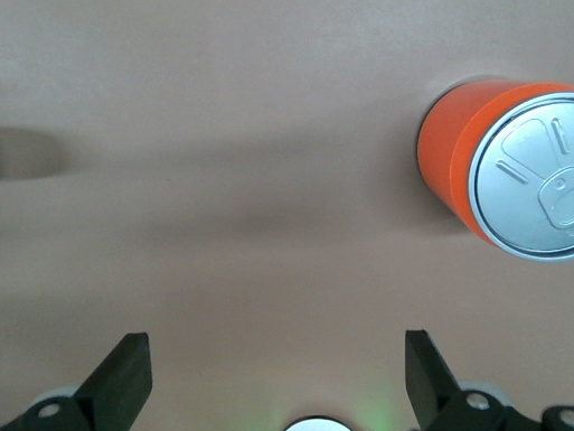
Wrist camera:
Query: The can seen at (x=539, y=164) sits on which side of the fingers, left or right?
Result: right
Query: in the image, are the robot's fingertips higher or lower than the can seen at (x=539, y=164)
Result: lower
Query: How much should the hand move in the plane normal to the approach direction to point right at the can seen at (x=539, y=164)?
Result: right by 22.9 centimetres, up by 4.7 centimetres
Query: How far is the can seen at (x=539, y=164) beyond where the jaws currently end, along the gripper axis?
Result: 24.1 centimetres
